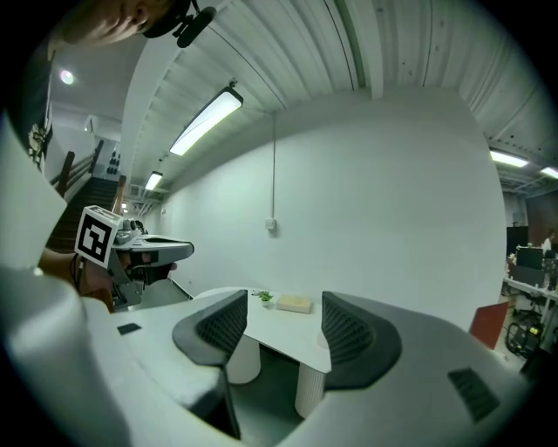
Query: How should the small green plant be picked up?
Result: Gently by its base, not the leaves
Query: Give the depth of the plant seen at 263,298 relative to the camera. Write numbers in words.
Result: Eight hundred twenty-two millimetres.
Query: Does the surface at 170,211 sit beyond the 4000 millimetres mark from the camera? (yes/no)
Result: No.
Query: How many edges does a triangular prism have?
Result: Nine edges
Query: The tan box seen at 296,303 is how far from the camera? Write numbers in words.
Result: Seven hundred eighty-nine millimetres.
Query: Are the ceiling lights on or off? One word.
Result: On
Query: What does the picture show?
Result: A fisheye view past two dark gripper fingers toward a white table with a small plant and a tan block, in a white-walled room with stairs on the left.
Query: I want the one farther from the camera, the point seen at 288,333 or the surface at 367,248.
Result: The surface at 367,248.
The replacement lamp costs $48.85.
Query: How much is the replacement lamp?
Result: $48.85
